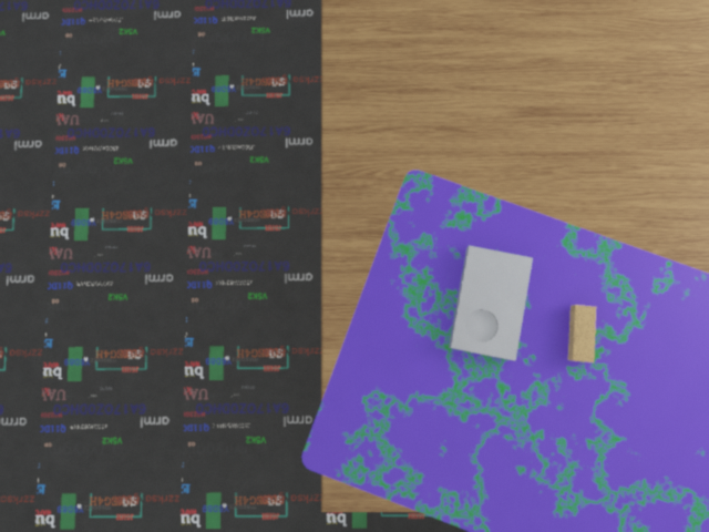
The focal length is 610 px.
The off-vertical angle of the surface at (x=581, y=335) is 90 deg.
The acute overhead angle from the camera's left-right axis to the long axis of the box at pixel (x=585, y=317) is 85 deg.
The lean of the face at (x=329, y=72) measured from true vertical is 90 deg.
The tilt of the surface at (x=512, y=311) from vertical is 90 deg.
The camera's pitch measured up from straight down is 7 deg.
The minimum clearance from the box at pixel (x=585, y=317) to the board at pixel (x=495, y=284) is 6 cm.
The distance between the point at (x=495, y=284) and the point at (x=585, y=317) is 11 cm.
